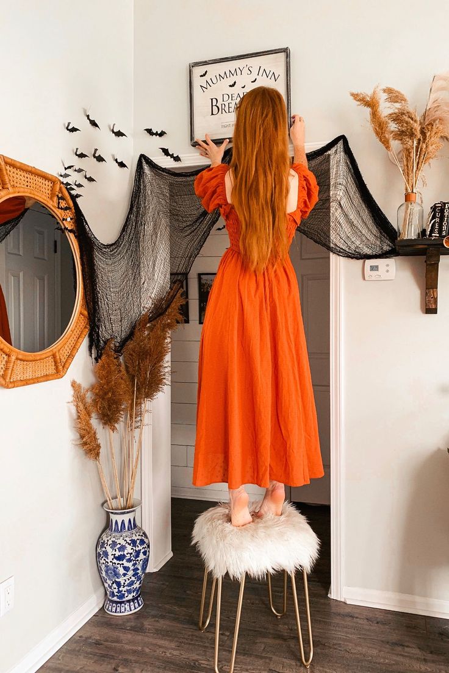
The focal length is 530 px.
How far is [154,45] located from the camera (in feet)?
8.87

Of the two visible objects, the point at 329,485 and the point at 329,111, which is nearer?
the point at 329,111

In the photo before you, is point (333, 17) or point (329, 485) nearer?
point (333, 17)

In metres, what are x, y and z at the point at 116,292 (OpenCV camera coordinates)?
(-0.50, -0.20, 2.46)

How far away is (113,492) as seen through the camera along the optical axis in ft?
8.67

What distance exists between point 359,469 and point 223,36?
86.1 inches

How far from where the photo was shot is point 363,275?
2.48 metres

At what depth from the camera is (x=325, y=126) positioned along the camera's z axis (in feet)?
8.13

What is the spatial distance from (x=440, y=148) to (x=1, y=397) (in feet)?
6.71

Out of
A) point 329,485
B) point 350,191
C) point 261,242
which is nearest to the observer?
point 261,242

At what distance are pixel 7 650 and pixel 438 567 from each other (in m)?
1.81

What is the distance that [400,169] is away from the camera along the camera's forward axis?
2.33 m

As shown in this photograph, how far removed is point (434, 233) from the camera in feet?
7.38

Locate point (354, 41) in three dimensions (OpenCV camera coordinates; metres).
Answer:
(0.59, -1.34, 2.42)

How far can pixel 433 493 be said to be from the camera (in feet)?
7.89

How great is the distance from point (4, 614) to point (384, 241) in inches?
83.2

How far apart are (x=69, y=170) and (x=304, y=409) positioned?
1389mm

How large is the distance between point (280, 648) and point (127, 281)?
1.71 metres

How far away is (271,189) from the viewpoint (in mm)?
1891

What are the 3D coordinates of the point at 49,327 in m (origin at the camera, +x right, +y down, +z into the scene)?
(-0.70, -0.04, 2.12)

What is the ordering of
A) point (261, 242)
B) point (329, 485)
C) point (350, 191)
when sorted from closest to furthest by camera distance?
point (261, 242) → point (350, 191) → point (329, 485)

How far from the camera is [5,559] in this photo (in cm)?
188
